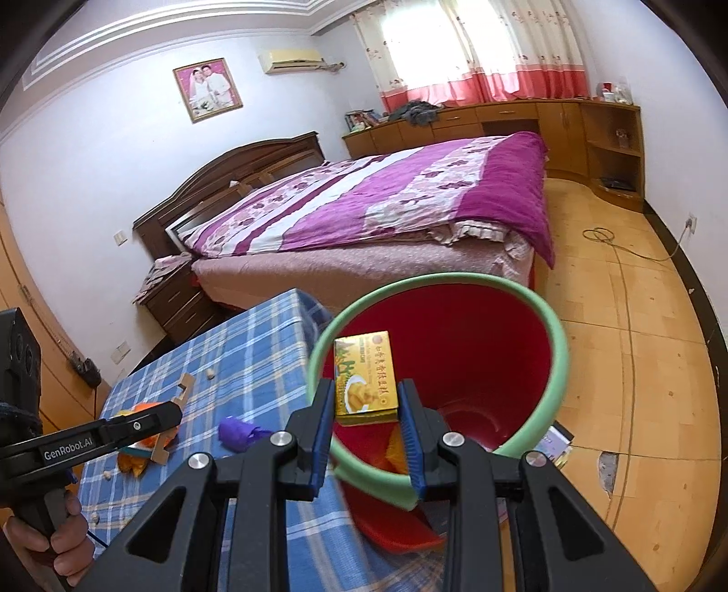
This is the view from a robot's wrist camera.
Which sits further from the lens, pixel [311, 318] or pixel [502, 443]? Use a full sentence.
Between pixel [311, 318] and pixel [502, 443], the one that lies farther from the camera is pixel [311, 318].
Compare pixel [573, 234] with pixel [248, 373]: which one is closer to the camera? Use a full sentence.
Pixel [573, 234] and pixel [248, 373] differ in depth, and the closer of them is pixel [248, 373].
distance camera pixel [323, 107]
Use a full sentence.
Pixel [323, 107] appears at a camera distance of 266.9 centimeters.
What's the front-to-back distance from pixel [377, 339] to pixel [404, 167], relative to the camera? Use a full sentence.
The depth offset of pixel [404, 167] relative to pixel [377, 339] is 120.4 centimeters.
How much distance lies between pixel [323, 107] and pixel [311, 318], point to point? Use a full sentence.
The real-world distance between pixel [323, 107] and pixel [311, 318] is approximately 337.5 centimeters.
